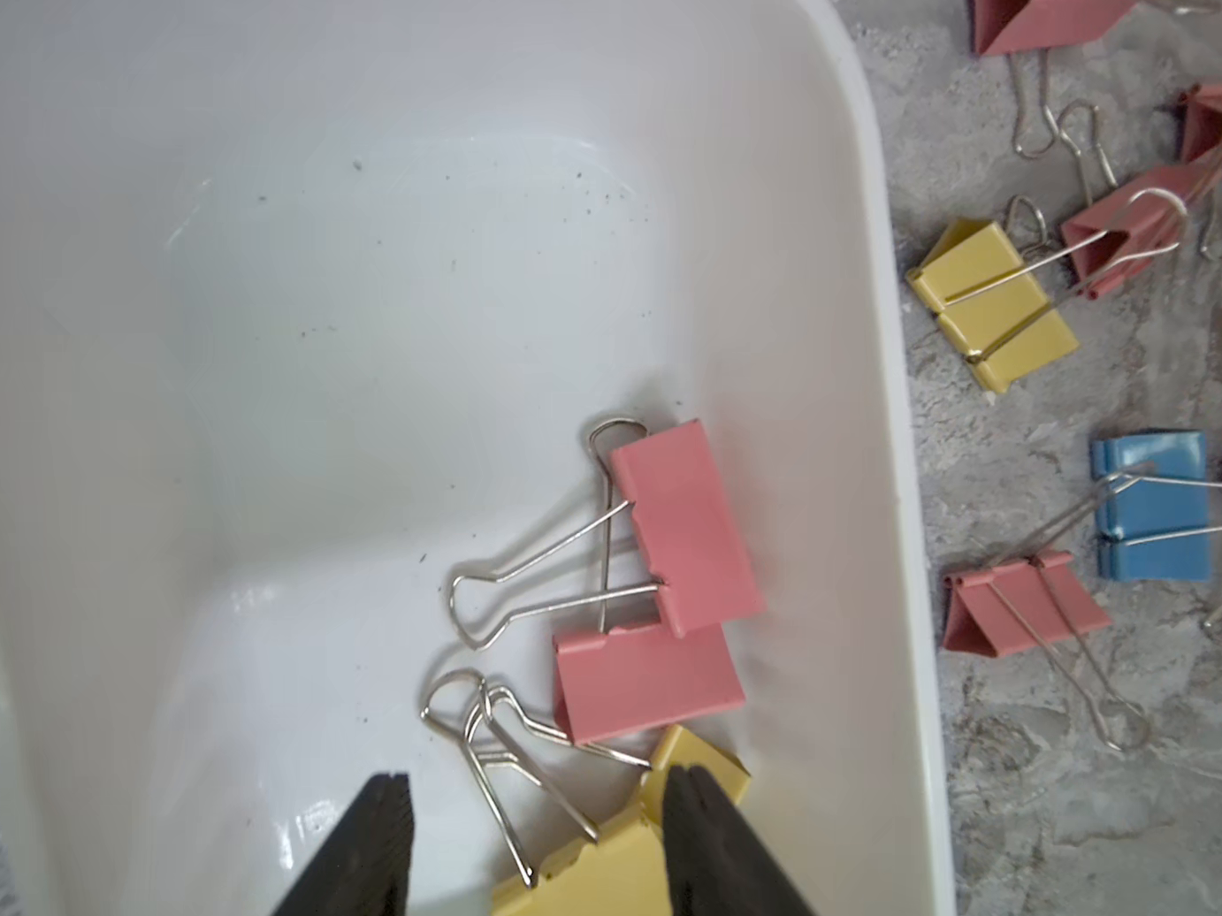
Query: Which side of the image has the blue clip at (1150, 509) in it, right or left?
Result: right
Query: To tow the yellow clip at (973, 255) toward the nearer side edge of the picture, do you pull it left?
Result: no
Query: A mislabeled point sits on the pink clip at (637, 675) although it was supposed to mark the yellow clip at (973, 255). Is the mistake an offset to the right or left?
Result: left
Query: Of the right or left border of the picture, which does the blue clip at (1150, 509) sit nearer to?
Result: right
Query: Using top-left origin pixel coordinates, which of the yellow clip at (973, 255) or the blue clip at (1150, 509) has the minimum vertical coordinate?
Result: the yellow clip
